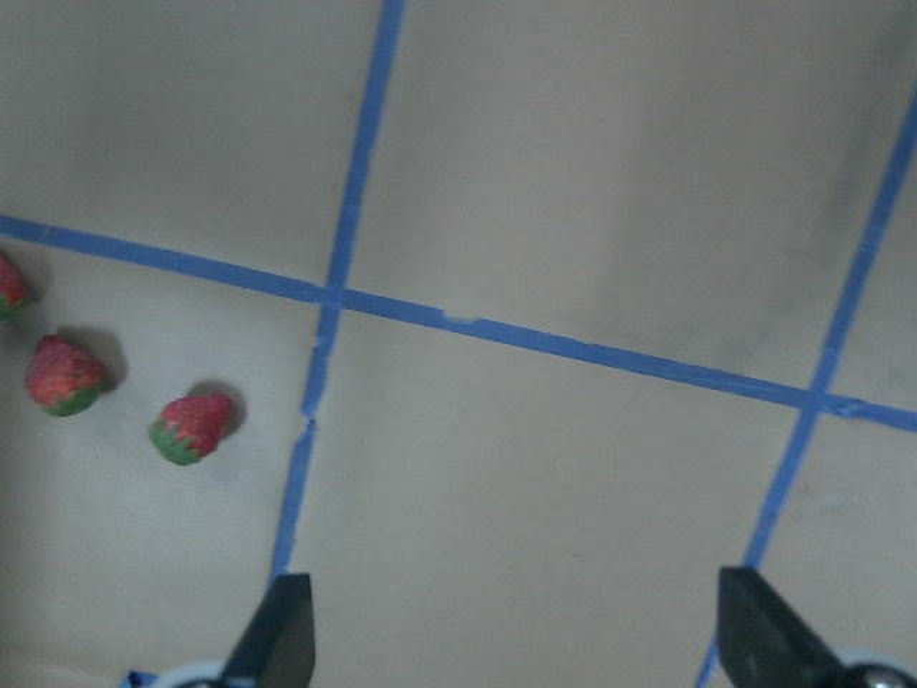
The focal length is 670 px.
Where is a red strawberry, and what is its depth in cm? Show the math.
Pixel: (189, 429)
Edge pixels: (162, 455), (223, 394)
Span in pixels = √((223 − 162)² + (455 − 394)²) = 86 px
Actual span ≈ 3.9 cm
Distance = focal length × actual span / span in pixels = 670 × 3.9 / 86 = 30.4 cm
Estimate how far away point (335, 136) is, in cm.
30.3
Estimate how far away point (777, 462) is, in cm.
33.8
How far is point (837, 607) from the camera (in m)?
0.36
